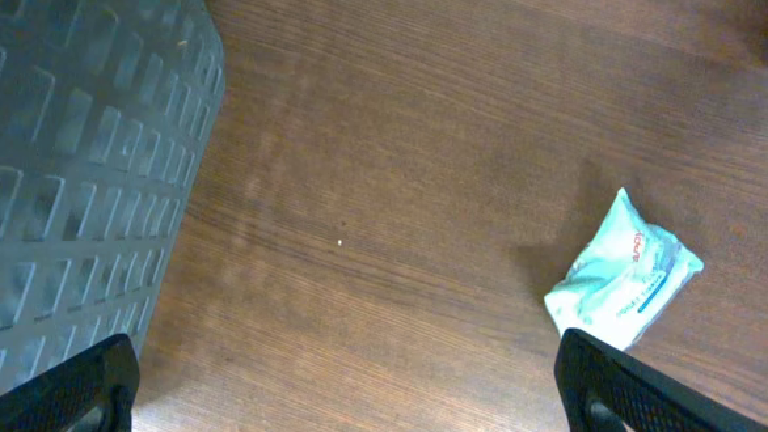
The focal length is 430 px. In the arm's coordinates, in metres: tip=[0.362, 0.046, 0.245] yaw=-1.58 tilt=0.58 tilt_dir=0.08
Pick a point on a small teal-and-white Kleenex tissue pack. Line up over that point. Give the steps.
Small teal-and-white Kleenex tissue pack: at (632, 269)
Where the gripper would land: (366, 284)
Offset right in the image ~ 0.193 m
Offset up in the image ~ 0.015 m
Image right, in the arm's axes = (cos(yaw), sin(yaw)) = (cos(-1.58), sin(-1.58)) = (-0.009, -1.000)
Image up, in the arm's axes = (-sin(yaw), cos(yaw)) = (1.000, -0.009)
Move = offset right * image right + offset up * image up = 0.193 * (-0.009, -1.000) + 0.015 * (1.000, -0.009) = (0.013, -0.193) m
Target = tip + move = (0.362, 0.046) + (0.013, -0.193) = (0.375, -0.147) m
Distance to move = sqrt(0.013**2 + (-0.193)**2) = 0.193 m
Lined up to begin with (within 0.02 m)? 0.193 >= 0.02, so no
